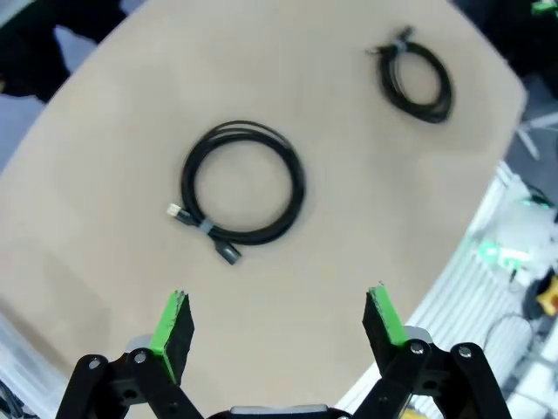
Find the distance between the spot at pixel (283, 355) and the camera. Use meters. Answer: It's 0.393 meters away.
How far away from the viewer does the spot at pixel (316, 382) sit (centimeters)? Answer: Roughly 40.1 centimeters from the viewpoint.
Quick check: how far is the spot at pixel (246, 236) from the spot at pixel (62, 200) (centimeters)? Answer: Best guess: 25.2 centimeters.
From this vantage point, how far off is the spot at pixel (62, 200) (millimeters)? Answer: That's 349 millimeters.
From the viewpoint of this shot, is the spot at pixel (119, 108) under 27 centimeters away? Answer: nope
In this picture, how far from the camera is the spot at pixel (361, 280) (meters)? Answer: Close to 0.410 meters.
